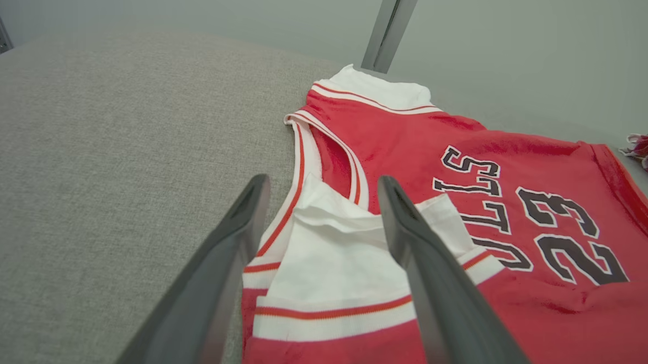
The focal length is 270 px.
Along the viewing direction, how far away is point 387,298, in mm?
154 mm.

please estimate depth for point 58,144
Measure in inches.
7.0 in.

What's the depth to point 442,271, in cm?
6.8 cm.

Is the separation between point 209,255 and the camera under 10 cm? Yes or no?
Yes.

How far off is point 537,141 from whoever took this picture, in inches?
11.9 in.

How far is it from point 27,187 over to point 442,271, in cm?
23.2 cm.

